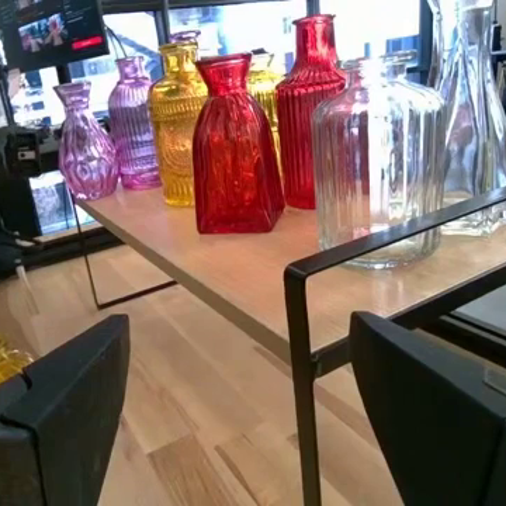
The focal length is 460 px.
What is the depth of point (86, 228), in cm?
84.8
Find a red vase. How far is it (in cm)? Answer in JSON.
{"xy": [235, 159], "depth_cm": 29.0}
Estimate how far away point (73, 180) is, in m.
0.457
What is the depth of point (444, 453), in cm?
7.2
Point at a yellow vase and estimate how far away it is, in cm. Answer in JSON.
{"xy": [179, 92], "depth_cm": 35.8}
